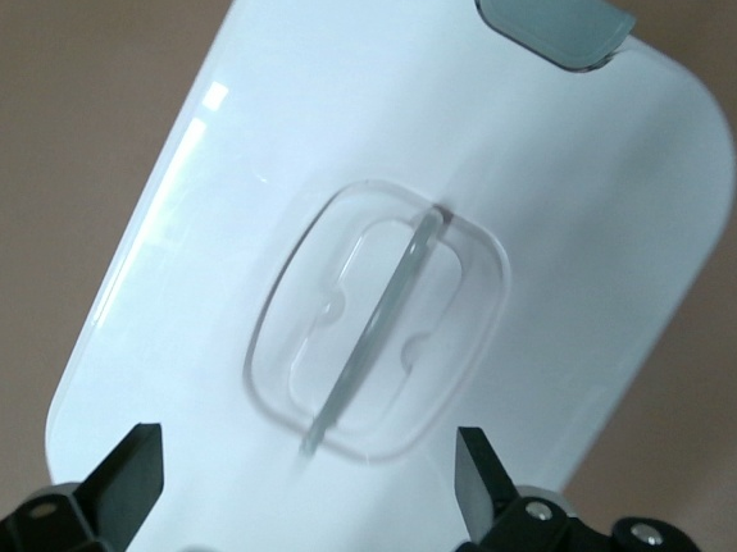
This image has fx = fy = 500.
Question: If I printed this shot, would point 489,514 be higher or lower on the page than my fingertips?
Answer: lower

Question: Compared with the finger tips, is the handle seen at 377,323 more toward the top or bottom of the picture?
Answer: top

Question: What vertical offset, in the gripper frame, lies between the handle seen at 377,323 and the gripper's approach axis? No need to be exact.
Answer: up: 2 centimeters

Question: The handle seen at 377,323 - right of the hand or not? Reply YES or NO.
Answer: YES

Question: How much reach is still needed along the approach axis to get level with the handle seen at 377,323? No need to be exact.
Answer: approximately 7 centimeters

